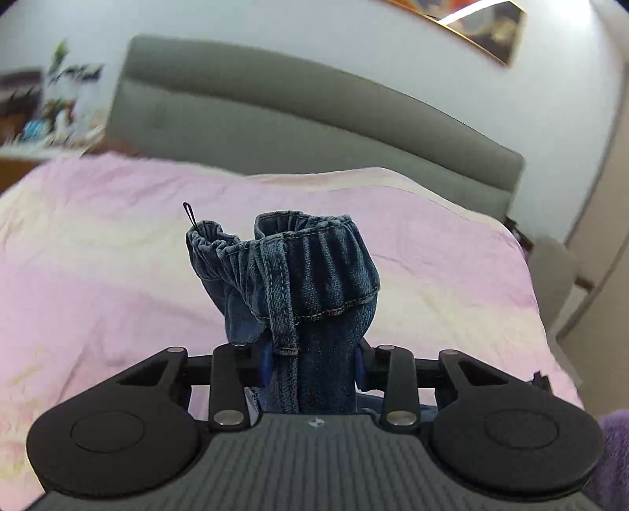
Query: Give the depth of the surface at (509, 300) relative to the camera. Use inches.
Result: 29.0 inches
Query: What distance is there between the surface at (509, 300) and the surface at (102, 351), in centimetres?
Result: 97.6 centimetres
